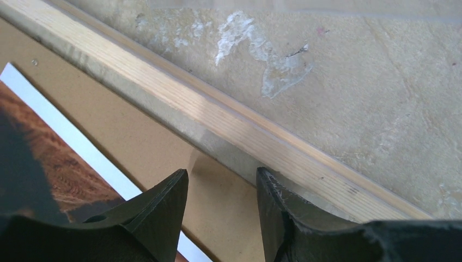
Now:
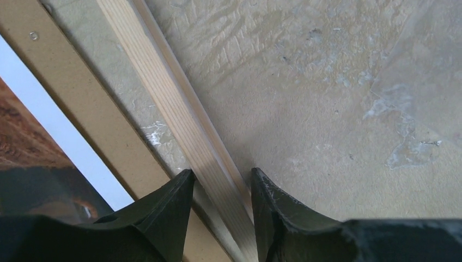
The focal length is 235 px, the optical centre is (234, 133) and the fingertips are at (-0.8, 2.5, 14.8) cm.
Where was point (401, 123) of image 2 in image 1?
[255, 48]
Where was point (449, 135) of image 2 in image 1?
[312, 34]
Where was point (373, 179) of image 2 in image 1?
[259, 117]
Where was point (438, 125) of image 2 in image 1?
[294, 30]
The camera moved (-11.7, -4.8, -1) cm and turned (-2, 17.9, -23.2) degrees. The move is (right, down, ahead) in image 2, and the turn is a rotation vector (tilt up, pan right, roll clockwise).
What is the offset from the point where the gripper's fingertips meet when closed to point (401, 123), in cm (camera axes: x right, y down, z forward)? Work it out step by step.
In image 1: (255, 48)
Lens distortion: small
Without the rotation = (255, 48) rotated by (2, -17.9, 23.2) degrees = (217, 40)
Shift in x = 217 - 401 = -184 px
Pixels from centre = 217 - 234 = -17 px
Depth = (focal length × move right - pixels from centre × move ahead) / shift = (235 × (-11.7) - (-17) × (-1)) / (-184) = (-2749.5 - 17) / (-184) = -2766.5 / (-184) = 15.0 cm
Right of the camera ≈ 10.8 cm
Down from the camera ≈ -0.7 cm
Offset = (right, down, depth) - fingertips = (10.8, -0.7, 15.0) - (-0.8, 2.5, 14.8) = (11.6, -3.2, 0.2) cm
Between the fingers? no
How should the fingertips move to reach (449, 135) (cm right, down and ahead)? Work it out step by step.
In image 1: (312, 34)
Lens distortion: small
Without the rotation = (312, 34) rotated by (2, -17.9, 23.2) degrees = (270, 55)
Shift in x = 270 - 449 = -179 px
Pixels from centre = 270 - 234 = 36 px
Depth = (focal length × move right - pixels from centre × move ahead) / shift = (235 × (-11.7) - 36 × (-1)) / (-179) = (-2749.5 - (-36)) / (-179) = -2713.5 / (-179) = 15.2 cm
Right of the camera ≈ 14.1 cm
Down from the camera ≈ 0.1 cm
Offset = (right, down, depth) - fingertips = (14.1, 0.1, 15.2) - (-0.8, 2.5, 14.8) = (14.9, -2.4, 0.4) cm
Between the fingers? no
